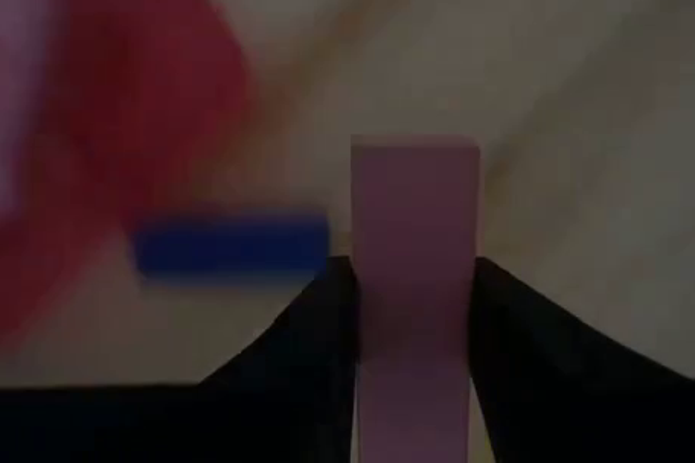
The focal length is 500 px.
Question: An instruction says 'move ___ from the small pink block at 415,172 to reach the small blue block at 269,242' in the camera's view. Which word would make it wrong, left or right?
Answer: right

Question: Which would survive longer if the image were gradually cropped from the left: the small blue block at 269,242 or the small pink block at 415,172?
Answer: the small pink block

